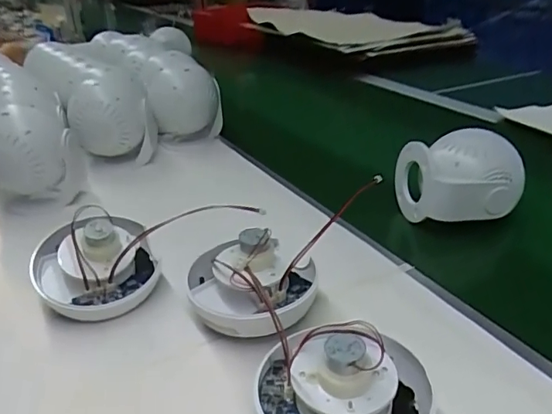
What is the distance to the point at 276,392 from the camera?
1.024 feet

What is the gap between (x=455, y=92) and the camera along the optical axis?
0.951 m

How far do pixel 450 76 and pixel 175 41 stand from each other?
0.703 meters

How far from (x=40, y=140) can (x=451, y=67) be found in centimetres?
97.4

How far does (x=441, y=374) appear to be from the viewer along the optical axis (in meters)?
0.370

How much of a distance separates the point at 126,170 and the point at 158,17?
1463 millimetres

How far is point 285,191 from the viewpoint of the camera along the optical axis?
1.952 feet

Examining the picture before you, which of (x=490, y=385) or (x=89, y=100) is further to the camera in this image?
(x=89, y=100)

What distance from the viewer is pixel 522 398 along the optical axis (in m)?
0.324

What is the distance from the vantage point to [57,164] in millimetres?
639

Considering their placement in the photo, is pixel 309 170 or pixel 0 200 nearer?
pixel 0 200

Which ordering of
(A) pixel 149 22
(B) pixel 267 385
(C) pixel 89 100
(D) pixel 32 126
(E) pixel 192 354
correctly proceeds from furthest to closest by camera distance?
(A) pixel 149 22, (C) pixel 89 100, (D) pixel 32 126, (E) pixel 192 354, (B) pixel 267 385

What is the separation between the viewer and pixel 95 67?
746 mm

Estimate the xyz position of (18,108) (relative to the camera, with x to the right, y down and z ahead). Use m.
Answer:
(-0.307, -0.117, 0.601)

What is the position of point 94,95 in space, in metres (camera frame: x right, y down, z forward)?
(-0.248, -0.153, 0.689)

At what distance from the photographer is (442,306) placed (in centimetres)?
41.1

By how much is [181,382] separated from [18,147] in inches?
12.89

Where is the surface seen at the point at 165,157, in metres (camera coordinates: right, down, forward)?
(-0.171, -0.076, 0.784)

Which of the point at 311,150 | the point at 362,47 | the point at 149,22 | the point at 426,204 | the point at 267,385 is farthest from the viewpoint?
the point at 149,22

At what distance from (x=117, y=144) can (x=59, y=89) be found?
0.139 m

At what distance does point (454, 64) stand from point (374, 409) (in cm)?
110.5

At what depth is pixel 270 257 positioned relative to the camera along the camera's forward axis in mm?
406
